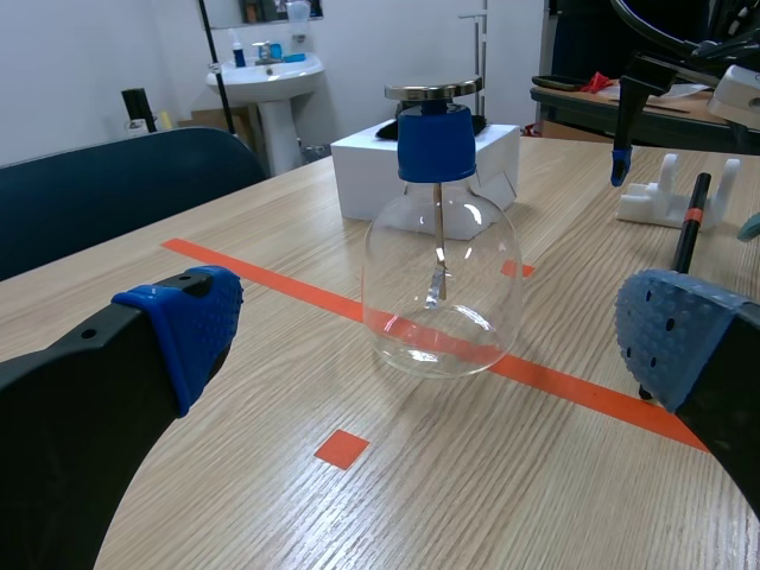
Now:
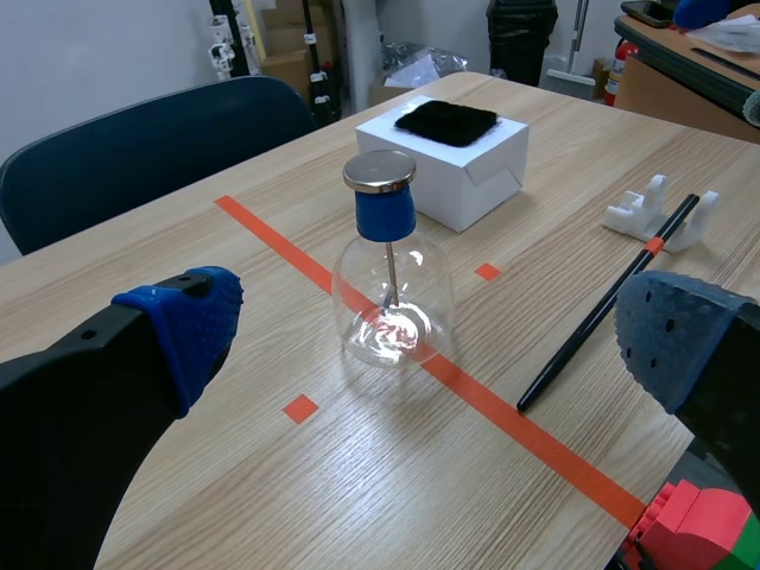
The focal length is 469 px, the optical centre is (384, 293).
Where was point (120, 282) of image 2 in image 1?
[37, 336]
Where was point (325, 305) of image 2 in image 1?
[336, 325]
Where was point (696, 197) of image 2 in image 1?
[707, 175]
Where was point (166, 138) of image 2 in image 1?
[93, 188]
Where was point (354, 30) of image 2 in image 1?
[273, 135]
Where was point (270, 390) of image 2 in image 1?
[287, 432]
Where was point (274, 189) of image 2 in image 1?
[235, 227]
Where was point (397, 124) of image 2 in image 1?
[378, 134]
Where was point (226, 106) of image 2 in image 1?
[165, 156]
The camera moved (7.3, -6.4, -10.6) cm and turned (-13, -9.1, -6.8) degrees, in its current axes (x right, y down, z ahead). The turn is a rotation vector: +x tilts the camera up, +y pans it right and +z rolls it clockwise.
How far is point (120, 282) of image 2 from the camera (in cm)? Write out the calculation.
Same point in image 1: (37, 336)
Lens distortion: small
Without the rotation = (37, 336) rotated by (13, 9.1, 6.8) degrees = (141, 196)
Parallax in y = 196 - 282 = -86 px
Pixels from centre = 196 - 293 = -97 px
Depth = (focal length × move down - pixels from centre × move ahead) / parallax = (469 × (-6.4) - (-97) × (-10.6)) / (-86) = (-3001.6 - 1028.2) / (-86) = -4029.8 / (-86) = 46.9 cm
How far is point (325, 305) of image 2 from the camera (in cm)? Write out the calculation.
Same point in image 1: (336, 325)
Lens distortion: small
Without the rotation = (336, 325) rotated by (13, 9.1, 6.8) degrees = (414, 216)
Parallax in x = 414 - 325 = 89 px
Pixels from centre = 414 - 384 = 30 px
Depth = (focal length × move right - pixels from centre × move ahead) / parallax = (469 × 7.3 - 30 × (-10.6)) / 89 = (3423.7 - (-318)) / 89 = 3741.7 / 89 = 42.0 cm
